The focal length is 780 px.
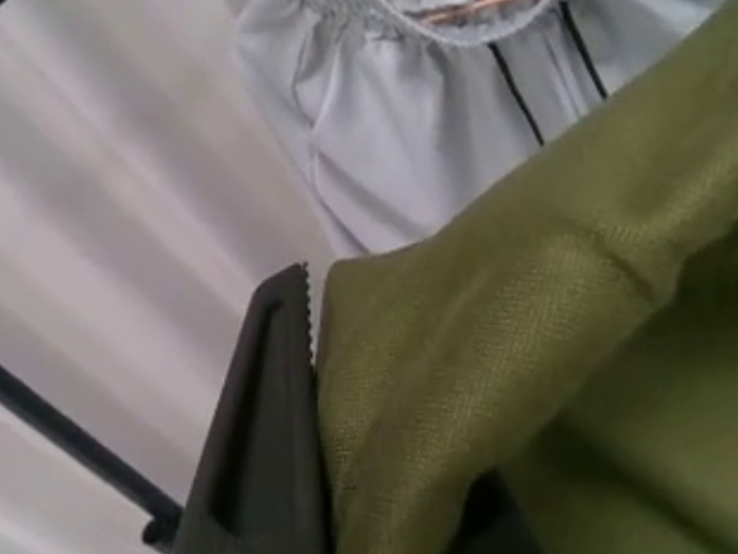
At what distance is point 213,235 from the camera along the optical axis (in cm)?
118.0

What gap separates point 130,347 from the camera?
121.8 cm

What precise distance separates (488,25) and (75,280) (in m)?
0.82

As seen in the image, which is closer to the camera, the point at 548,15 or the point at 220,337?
the point at 548,15

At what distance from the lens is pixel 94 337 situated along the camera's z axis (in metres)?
1.18

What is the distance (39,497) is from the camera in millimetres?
1263

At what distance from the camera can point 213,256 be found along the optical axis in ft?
3.93

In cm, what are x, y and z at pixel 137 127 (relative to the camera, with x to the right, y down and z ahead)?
(-32.8, -21.1, 105.8)

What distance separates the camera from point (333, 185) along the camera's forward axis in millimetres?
659

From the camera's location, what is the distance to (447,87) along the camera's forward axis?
566 millimetres

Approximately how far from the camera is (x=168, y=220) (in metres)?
1.14

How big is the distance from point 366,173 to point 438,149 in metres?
0.06

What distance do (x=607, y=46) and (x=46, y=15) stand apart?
730 mm

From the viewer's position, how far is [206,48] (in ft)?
3.47

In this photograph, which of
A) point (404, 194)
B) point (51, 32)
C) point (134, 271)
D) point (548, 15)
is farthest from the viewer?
point (134, 271)

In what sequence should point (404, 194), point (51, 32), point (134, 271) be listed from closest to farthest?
point (404, 194), point (51, 32), point (134, 271)

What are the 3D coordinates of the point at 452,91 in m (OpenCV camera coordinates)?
(0.056, -0.131, 0.568)

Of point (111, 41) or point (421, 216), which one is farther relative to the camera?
point (111, 41)

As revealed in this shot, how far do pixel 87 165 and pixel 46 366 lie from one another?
342mm

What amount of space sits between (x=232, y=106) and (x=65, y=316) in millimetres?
413

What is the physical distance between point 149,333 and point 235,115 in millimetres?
380

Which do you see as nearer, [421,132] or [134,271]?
[421,132]

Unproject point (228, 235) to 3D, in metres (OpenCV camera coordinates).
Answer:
(-0.224, -0.065, 1.190)
